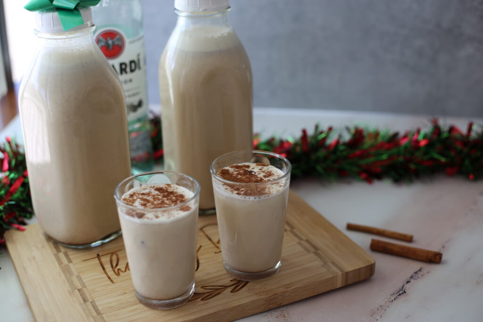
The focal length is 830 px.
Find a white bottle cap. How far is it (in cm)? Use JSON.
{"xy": [55, 23], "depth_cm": 67.2}
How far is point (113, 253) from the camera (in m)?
0.75
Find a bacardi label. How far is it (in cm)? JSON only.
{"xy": [127, 67], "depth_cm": 81.2}
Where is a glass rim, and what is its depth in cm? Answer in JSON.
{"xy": [158, 208], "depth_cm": 64.1}
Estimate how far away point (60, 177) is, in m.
0.72
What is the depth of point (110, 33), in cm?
79.3
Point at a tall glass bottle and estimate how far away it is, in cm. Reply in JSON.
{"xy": [73, 133], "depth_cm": 70.3}
